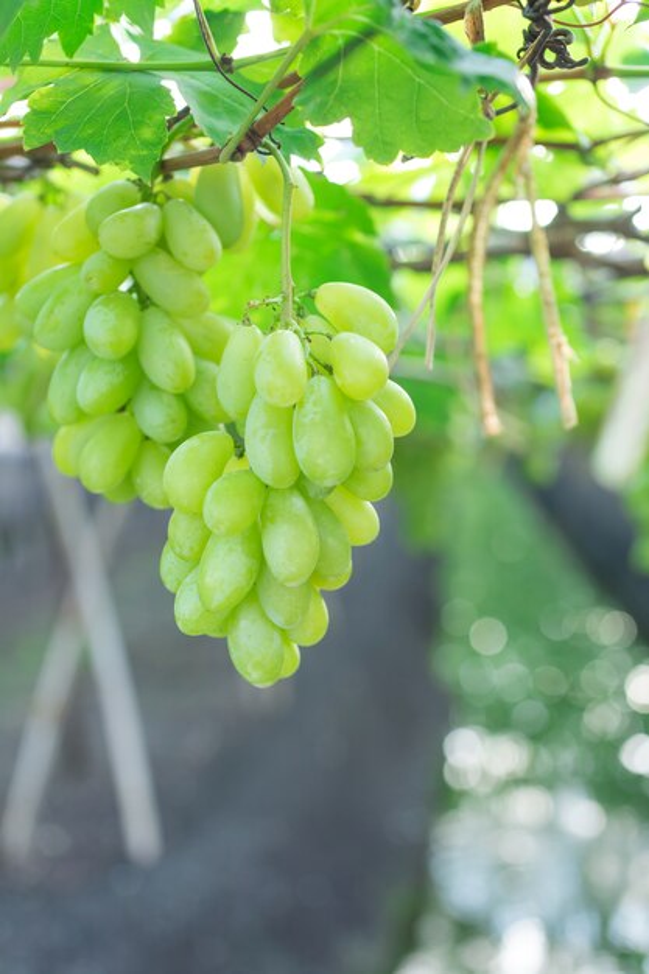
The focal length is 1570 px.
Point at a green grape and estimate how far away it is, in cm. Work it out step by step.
Location: (324, 434)
Opposite edges: (318, 375), (329, 486)
Span in the image = sqrt((329 - 318)^2 + (486 - 375)^2) = 112 px
Physical span: about 3.1 cm
Distance = focal length * physical span / span in the image = 1570 * 3.1 / 112 = 43.5 cm
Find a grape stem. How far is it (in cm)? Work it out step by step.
Location: (285, 232)
Opposite edges: (271, 142), (288, 324)
Span in the image = sqrt((288 - 271)^2 + (324 - 142)^2) = 183 px
Physical span: about 5.2 cm
Distance = focal length * physical span / span in the image = 1570 * 5.2 / 183 = 44.6 cm
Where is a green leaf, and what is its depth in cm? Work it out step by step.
Location: (103, 117)
Opposite edges: (28, 112), (165, 123)
Span in the image = sqrt((165 - 28)^2 + (123 - 112)^2) = 137 px
Physical span: about 4.3 cm
Distance = focal length * physical span / span in the image = 1570 * 4.3 / 137 = 49.3 cm
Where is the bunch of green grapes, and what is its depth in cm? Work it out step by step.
Location: (285, 479)
Opposite edges: (232, 660), (354, 287)
Span in the image = sqrt((354 - 232)^2 + (660 - 287)^2) = 392 px
Physical span: about 11.5 cm
Distance = focal length * physical span / span in the image = 1570 * 11.5 / 392 = 46.1 cm
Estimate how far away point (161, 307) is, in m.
0.52
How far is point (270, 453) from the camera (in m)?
0.45
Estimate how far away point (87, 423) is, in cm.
53.1
